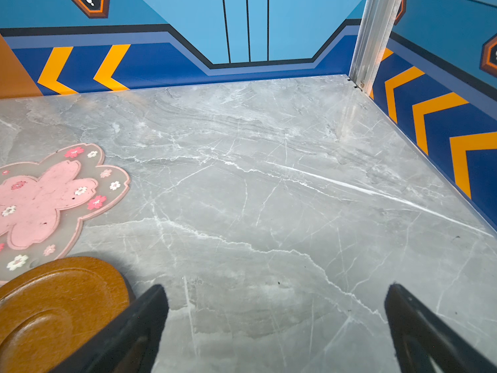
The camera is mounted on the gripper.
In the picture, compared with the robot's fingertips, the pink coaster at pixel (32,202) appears higher.
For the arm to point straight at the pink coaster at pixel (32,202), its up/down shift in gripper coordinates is 3.8cm down.
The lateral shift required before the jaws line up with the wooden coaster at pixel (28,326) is 16.3cm to the left.
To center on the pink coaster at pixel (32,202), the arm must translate left.
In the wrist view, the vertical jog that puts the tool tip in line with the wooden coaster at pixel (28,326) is 6.8cm down.
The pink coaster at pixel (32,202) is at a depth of 21.7cm.
